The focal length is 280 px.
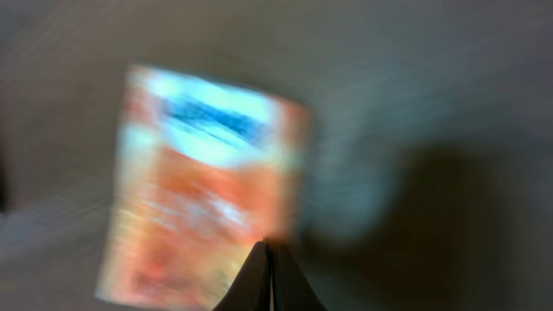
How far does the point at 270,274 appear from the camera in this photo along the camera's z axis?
0.085 m

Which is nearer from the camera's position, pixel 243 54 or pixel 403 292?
pixel 403 292

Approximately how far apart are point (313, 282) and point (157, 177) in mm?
88

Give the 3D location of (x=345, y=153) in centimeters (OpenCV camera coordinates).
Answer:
(2.7, 0.0, 10.4)

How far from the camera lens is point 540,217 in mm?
82

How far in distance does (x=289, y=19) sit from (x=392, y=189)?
79 mm

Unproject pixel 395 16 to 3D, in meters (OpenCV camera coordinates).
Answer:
(0.044, -0.050, 0.100)

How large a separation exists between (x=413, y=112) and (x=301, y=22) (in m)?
0.057

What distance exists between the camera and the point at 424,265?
9.2 cm

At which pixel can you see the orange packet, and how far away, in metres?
(203, 190), 0.128 metres

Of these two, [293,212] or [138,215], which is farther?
[138,215]

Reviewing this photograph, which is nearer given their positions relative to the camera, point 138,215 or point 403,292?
point 403,292

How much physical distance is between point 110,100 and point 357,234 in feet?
0.479

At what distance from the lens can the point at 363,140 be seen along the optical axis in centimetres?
10.2

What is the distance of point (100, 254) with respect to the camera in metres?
0.152

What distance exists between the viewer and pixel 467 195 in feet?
0.292

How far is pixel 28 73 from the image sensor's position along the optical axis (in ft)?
0.620

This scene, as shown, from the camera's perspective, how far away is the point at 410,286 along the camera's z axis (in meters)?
0.094
